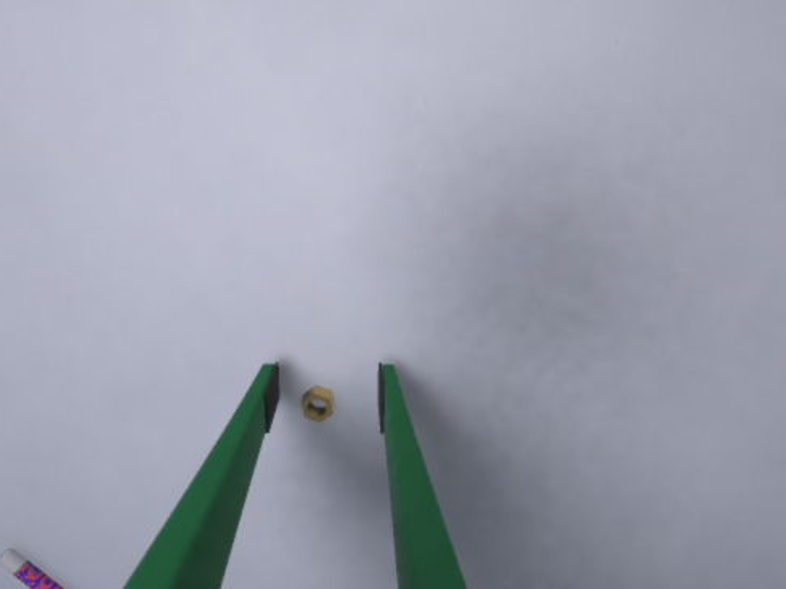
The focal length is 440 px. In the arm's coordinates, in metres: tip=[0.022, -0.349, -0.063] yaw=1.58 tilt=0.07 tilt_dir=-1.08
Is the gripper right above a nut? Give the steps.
Nut: at (313, 410)
Going straight down, the gripper lands at: (331, 368)
Error right in the image ≈ -0.007 m
Error up in the image ≈ -0.019 m
Image right, in the arm's axes = (cos(yaw), sin(yaw)) = (cos(1.58), sin(1.58)) = (-0.009, 1.000)
Image up, in the arm's axes = (-sin(yaw), cos(yaw)) = (-1.000, -0.009)
Move = error right × image right + error up × image up = -0.007 × (-0.009, 1.000) + (-0.019) × (-1.000, -0.009) = (0.019, -0.007) m
Target = tip + move = (0.022, -0.349) + (0.019, -0.007) = (0.041, -0.356) m
Distance to move = √(0.019² + (-0.007)²) = 0.02025 m
Lined up (within 0.02 m)? 0.02025 ≥ 0.02, so no
